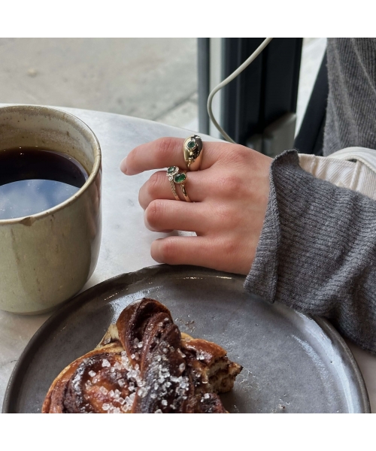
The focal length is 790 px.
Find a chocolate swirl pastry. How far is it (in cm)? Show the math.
Position in the image: (144, 370)
Opposite edges: (54, 380), (239, 365)
Size in pixels = √((239 − 54)² + (380 − 365)²) = 186 px
Real size ≈ 9.0 cm
Depth = focal length × real size ÷ size in pixels = 790 × 9.0 ÷ 186 = 38.2 cm
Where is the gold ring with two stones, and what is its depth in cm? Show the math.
Position in the image: (177, 180)
Opposite edges: (172, 166), (187, 201)
Size in pixels = √((187 − 172)² + (201 − 166)²) = 38 px
Real size ≈ 2.4 cm
Depth = focal length × real size ÷ size in pixels = 790 × 2.4 ÷ 38 = 49.9 cm
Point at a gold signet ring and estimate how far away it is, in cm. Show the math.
Position in the image: (192, 152)
Opposite edges: (192, 134), (192, 170)
Size in pixels = 170 − 134 = 36 px
Real size ≈ 2.2 cm
Depth = focal length × real size ÷ size in pixels = 790 × 2.2 ÷ 36 = 48.3 cm
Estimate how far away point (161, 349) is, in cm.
38.1
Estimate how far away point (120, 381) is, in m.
0.377
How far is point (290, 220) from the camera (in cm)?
45.5
